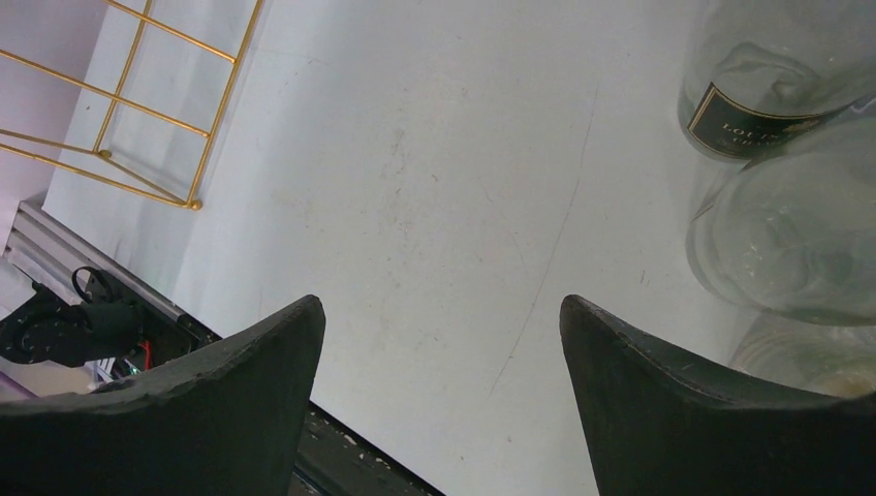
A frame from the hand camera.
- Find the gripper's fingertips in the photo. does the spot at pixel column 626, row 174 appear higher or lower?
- Higher.
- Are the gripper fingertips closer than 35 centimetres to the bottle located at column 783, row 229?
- Yes.
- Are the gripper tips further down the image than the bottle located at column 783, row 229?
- Yes.
